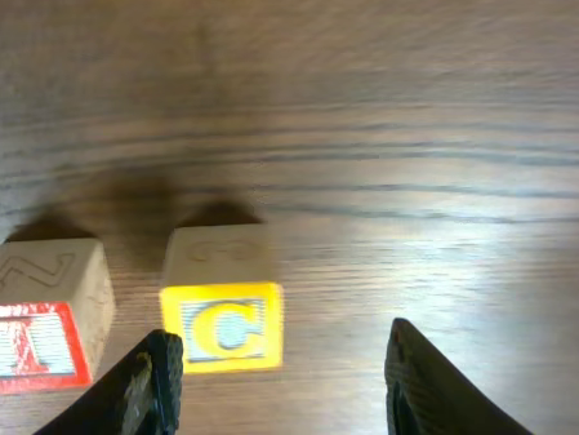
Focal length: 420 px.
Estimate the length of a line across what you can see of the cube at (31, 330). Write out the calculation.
True span: about 4.2 cm
Edges: (24, 241), (37, 389)
Apparent span = sqrt((37 - 24)^2 + (389 - 241)^2) = 149 px
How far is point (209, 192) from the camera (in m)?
0.125
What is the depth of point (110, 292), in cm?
13.4
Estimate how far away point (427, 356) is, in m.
0.070
